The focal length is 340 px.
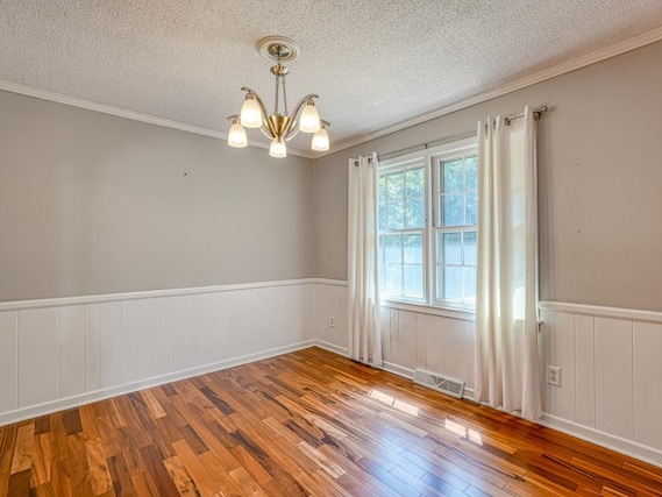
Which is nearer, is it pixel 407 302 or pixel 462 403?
pixel 462 403

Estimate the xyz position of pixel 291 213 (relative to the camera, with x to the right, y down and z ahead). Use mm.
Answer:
(-505, -448, 4384)

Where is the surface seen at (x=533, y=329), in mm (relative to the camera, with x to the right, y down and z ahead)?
(1456, 585, 2442)

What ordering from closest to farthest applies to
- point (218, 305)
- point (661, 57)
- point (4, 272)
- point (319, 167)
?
1. point (661, 57)
2. point (4, 272)
3. point (218, 305)
4. point (319, 167)

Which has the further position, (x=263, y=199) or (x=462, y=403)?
(x=263, y=199)

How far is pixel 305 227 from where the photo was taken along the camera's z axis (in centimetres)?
453

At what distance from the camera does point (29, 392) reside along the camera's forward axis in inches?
106

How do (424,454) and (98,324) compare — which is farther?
(98,324)

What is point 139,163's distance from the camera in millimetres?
3249

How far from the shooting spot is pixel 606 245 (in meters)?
2.24

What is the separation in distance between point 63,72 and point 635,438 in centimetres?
456

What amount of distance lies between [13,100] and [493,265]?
396 centimetres

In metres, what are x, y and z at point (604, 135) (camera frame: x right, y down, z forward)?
(1.82, -0.75, 2.25)

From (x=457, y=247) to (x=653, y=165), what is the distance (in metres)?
1.41

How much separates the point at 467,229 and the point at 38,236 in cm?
357

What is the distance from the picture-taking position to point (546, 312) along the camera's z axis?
248 cm

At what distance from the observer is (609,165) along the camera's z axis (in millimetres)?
2232

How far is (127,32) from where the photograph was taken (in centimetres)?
202

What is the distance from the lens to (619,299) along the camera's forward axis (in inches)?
86.2

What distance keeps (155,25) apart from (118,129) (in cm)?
152

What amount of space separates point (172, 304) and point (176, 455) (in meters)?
1.59

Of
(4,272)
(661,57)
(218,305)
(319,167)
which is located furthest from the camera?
(319,167)

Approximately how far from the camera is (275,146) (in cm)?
212
